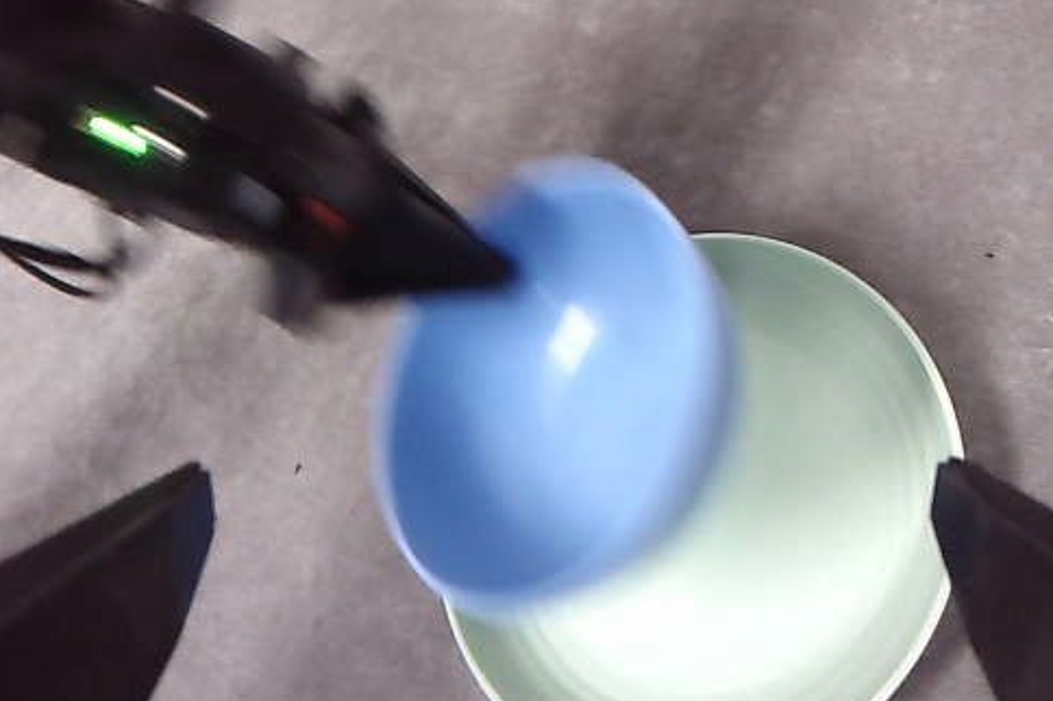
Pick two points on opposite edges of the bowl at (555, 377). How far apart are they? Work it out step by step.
Real size ≈ 13.2 cm
Opposite edges: (427, 582), (677, 224)
Size in pixels = √((677 − 427)² + (582 − 224)²) = 437 px
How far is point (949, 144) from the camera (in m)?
0.396
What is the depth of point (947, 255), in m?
0.375
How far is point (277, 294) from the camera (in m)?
0.308
